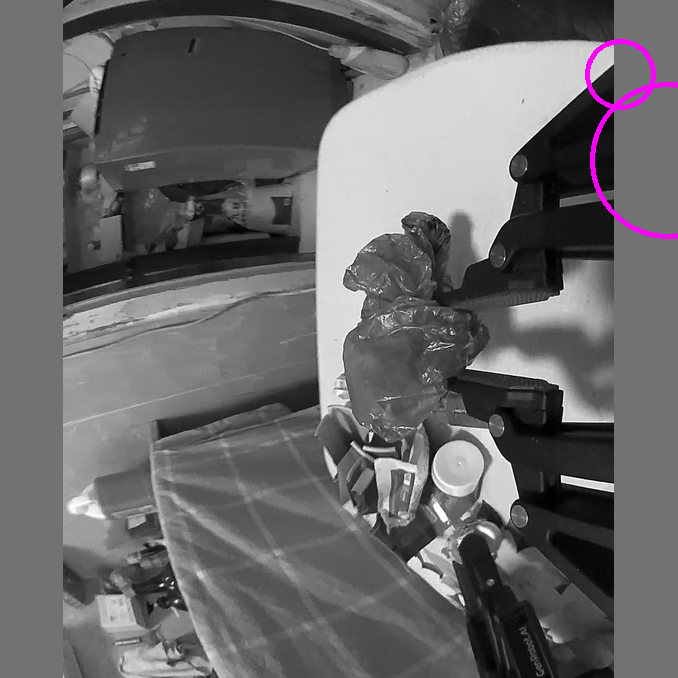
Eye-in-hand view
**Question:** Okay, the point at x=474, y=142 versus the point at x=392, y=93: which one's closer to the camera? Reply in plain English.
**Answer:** That's the point at x=474, y=142.

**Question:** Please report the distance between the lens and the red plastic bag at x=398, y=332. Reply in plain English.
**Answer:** Maybe 112 mm.

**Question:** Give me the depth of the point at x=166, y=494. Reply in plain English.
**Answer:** Somewhere near 350 mm.

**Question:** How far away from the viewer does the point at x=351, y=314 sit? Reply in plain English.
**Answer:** Close to 259 mm.

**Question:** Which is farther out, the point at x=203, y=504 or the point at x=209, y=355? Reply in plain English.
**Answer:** The point at x=209, y=355 is further away.

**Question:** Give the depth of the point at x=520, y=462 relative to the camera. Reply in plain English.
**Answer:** Close to 62 mm.

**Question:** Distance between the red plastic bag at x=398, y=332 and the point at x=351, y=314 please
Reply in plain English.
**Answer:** About 149 mm.

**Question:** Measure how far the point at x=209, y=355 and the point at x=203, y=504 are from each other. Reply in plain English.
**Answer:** roughly 285 mm

